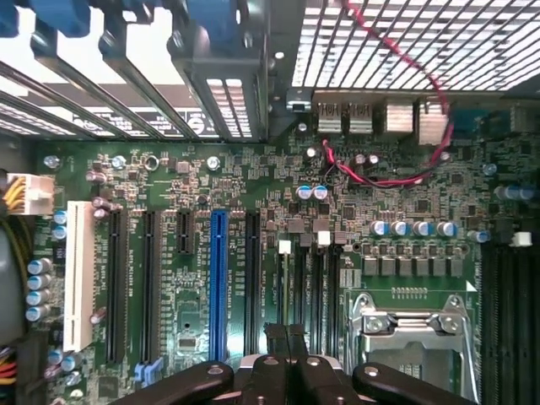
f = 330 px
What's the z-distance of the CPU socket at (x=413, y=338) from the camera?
roughly 19.4 cm

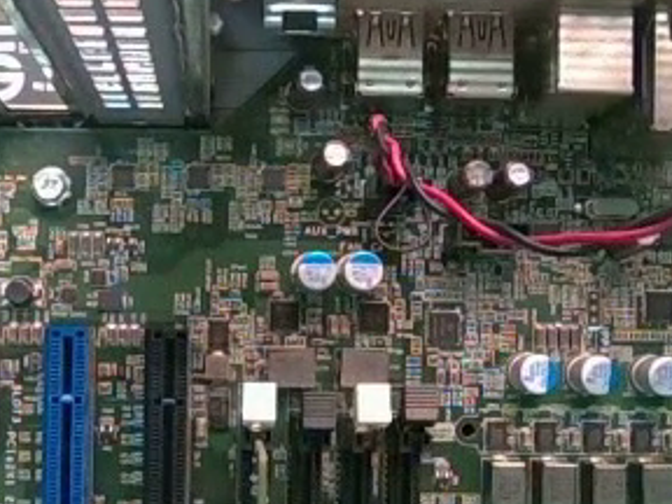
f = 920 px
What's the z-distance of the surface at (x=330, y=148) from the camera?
roughly 18.6 cm

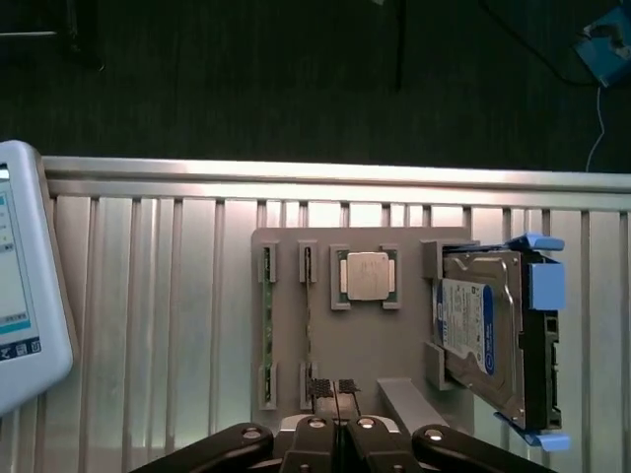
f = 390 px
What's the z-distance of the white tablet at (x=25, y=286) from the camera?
roughly 32.3 cm

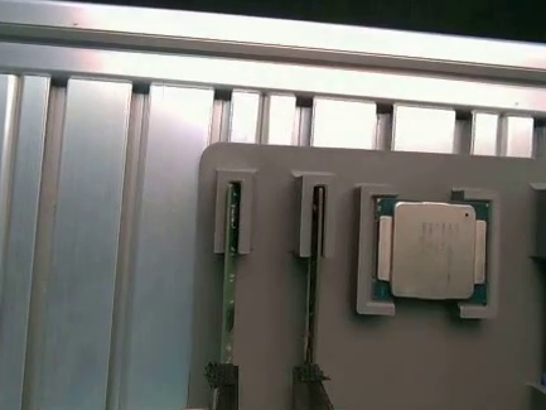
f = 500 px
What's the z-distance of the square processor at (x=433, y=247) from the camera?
roughly 22.6 cm

